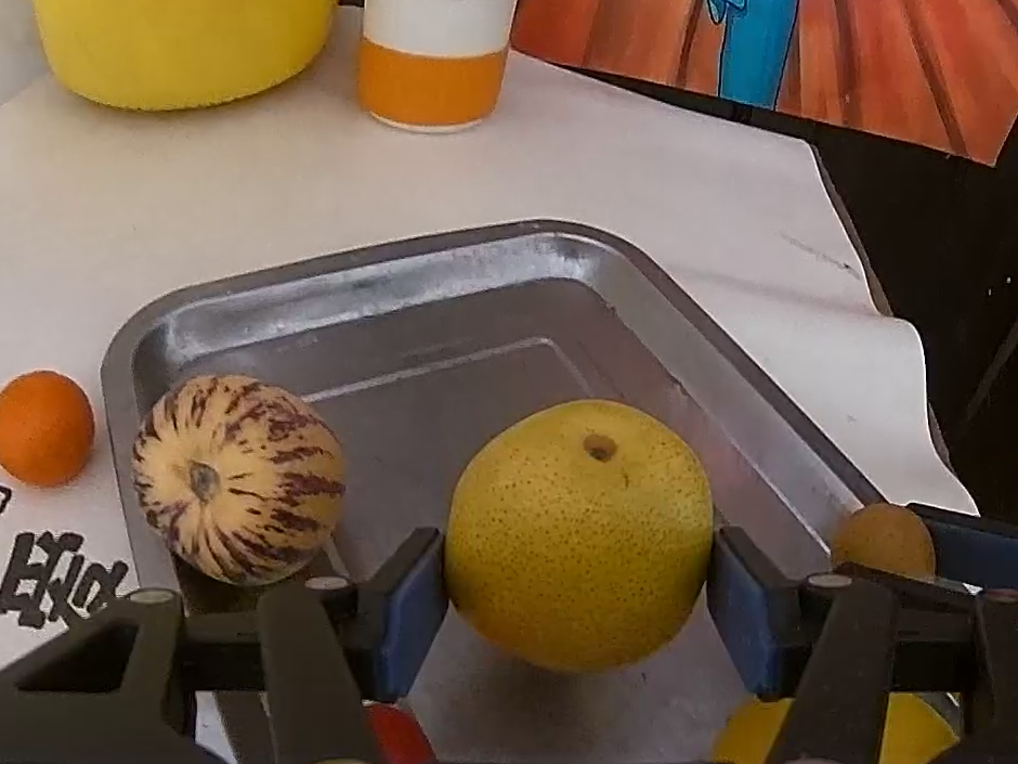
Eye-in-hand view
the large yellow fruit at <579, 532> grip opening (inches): 1.8
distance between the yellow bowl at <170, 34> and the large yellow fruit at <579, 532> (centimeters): 30.1
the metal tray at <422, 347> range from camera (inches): 10.2
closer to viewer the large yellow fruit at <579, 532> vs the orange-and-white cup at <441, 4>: large yellow fruit
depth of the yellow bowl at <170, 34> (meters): 0.300
